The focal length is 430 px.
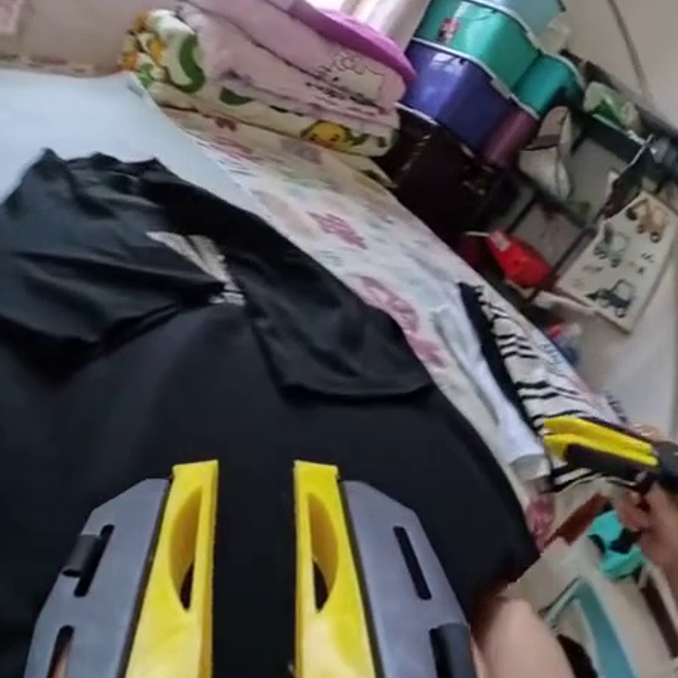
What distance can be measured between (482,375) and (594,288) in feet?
5.525

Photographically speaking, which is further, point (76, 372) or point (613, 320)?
point (613, 320)

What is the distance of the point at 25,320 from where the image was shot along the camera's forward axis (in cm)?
27.9

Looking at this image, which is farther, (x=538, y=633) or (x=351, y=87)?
(x=351, y=87)

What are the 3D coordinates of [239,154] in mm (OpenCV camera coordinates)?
(-228, -477, 1047)

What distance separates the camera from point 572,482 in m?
0.648

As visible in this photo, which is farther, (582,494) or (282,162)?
(282,162)

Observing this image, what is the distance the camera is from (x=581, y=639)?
795mm

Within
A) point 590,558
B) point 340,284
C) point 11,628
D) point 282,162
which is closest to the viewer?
point 11,628

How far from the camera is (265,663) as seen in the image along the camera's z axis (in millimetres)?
193

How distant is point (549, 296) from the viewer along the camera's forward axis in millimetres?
2005

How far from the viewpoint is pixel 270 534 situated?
25.2 cm

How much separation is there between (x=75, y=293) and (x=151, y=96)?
1121mm

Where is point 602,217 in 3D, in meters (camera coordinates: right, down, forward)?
(1.196, -0.609, 1.796)

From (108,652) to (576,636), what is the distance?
1152mm

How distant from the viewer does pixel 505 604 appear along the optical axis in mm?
380

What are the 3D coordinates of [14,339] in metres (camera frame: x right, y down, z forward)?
(-0.242, -0.014, 0.268)

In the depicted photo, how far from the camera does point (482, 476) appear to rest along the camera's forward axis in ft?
1.578

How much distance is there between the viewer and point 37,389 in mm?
246

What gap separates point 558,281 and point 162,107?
70.83 inches

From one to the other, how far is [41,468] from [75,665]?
0.667 feet

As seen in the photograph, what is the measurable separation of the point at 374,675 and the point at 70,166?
69.2 centimetres

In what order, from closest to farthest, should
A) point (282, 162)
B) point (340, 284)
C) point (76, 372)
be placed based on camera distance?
point (76, 372) → point (340, 284) → point (282, 162)
